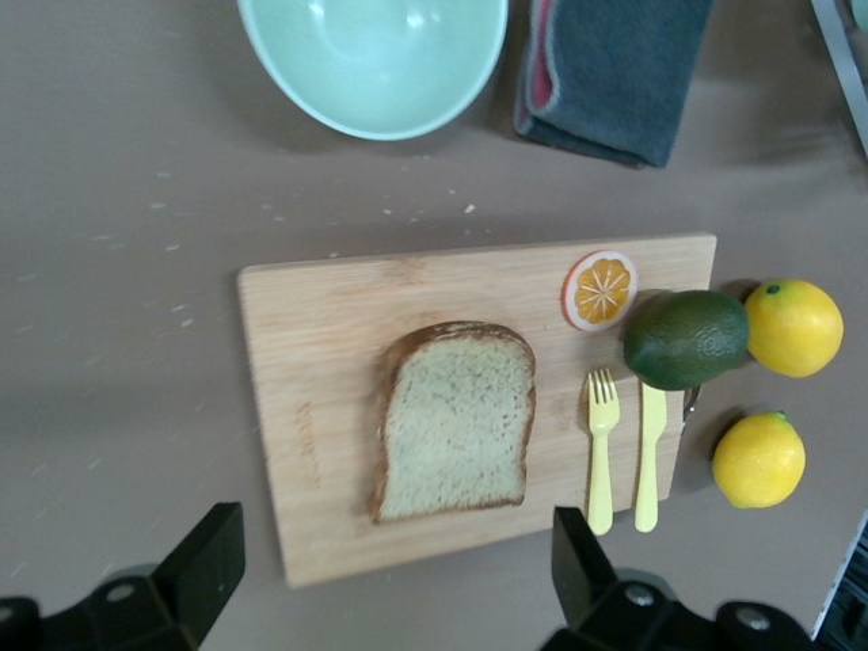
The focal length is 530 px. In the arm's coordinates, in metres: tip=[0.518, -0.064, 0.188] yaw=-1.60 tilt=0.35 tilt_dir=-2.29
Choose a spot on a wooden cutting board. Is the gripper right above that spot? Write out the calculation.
Wooden cutting board: pixel (323, 318)
Going straight down, the gripper lands at: (337, 334)
Error right in the image ≈ -0.007 m
Error up in the image ≈ 0.012 m
Image right, in the arm's axes = (cos(yaw), sin(yaw)) = (cos(-1.60), sin(-1.60)) = (-0.029, -1.000)
Image up, in the arm's axes = (-sin(yaw), cos(yaw)) = (1.000, -0.029)
Move = error right * image right + error up * image up = -0.007 * (-0.029, -1.000) + 0.012 * (1.000, -0.029) = (0.012, 0.007) m
New position = tip + move = (0.518, -0.064) + (0.012, 0.007) = (0.530, -0.057) m
Distance to move = sqrt(0.012^2 + 0.007^2) = 0.014 m
Lined up (within 0.02 m)? 0.014 < 0.02, so yes
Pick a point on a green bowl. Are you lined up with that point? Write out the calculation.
Green bowl: pixel (377, 68)
Going straight down, the gripper lands at: (337, 334)
Error right in the image ≈ 0.031 m
Error up in the image ≈ 0.149 m
Image right, in the arm's axes = (cos(yaw), sin(yaw)) = (cos(-1.60), sin(-1.60)) = (-0.029, -1.000)
Image up, in the arm's axes = (-sin(yaw), cos(yaw)) = (1.000, -0.029)
Move = error right * image right + error up * image up = 0.031 * (-0.029, -1.000) + 0.149 * (1.000, -0.029) = (0.148, -0.035) m
New position = tip + move = (0.518, -0.064) + (0.148, -0.035) = (0.666, -0.099) m
Distance to move = sqrt(0.148^2 + (-0.035)^2) = 0.152 m
Lined up (within 0.02 m)? 0.152 >= 0.02, so no
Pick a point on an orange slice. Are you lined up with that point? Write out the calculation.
Orange slice: pixel (598, 297)
Going straight down, the gripper lands at: (337, 334)
Error right in the image ≈ 0.179 m
Error up in the image ≈ 0.010 m
Image right, in the arm's axes = (cos(yaw), sin(yaw)) = (cos(-1.60), sin(-1.60)) = (-0.029, -1.000)
Image up, in the arm's axes = (-sin(yaw), cos(yaw)) = (1.000, -0.029)
Move = error right * image right + error up * image up = 0.179 * (-0.029, -1.000) + 0.010 * (1.000, -0.029) = (0.005, -0.179) m
New position = tip + move = (0.518, -0.064) + (0.005, -0.179) = (0.523, -0.243) m
Distance to move = sqrt(0.005^2 + (-0.179)^2) = 0.179 m
Lined up (within 0.02 m)? 0.179 >= 0.02, so no
